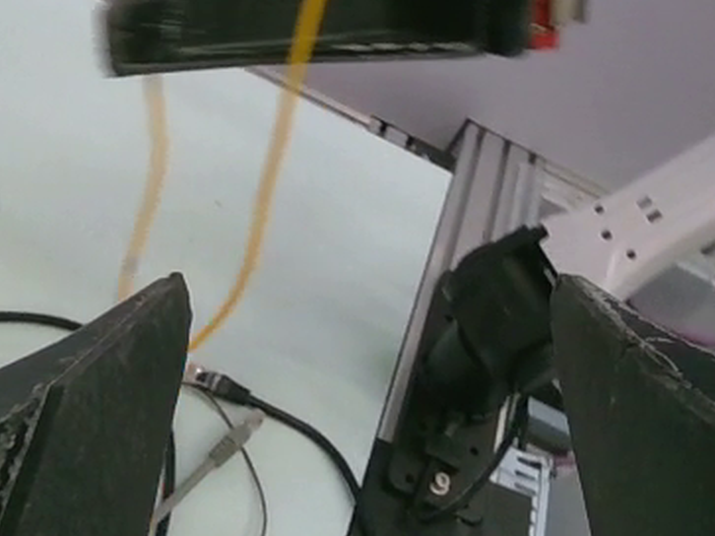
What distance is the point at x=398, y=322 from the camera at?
It's roughly 59.9 cm from the lens.
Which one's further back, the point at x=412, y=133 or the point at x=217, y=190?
The point at x=412, y=133.
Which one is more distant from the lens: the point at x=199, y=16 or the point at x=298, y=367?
The more distant is the point at x=298, y=367.
